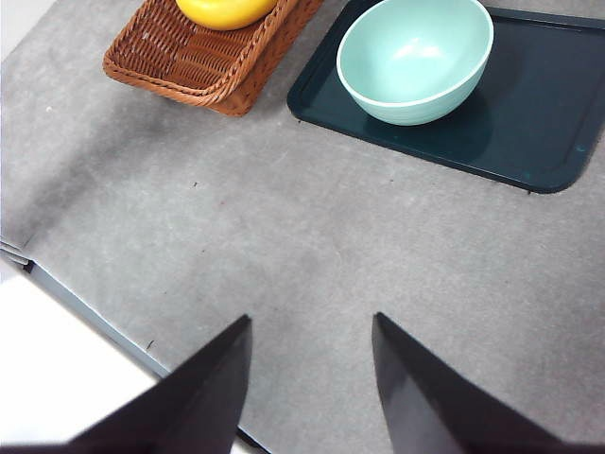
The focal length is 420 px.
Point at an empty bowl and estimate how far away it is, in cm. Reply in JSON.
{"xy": [415, 58], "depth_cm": 38.8}
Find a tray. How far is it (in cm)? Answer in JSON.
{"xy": [529, 122], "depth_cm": 33.5}
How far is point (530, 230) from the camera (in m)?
0.305
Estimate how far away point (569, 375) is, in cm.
26.2
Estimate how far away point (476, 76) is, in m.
0.315
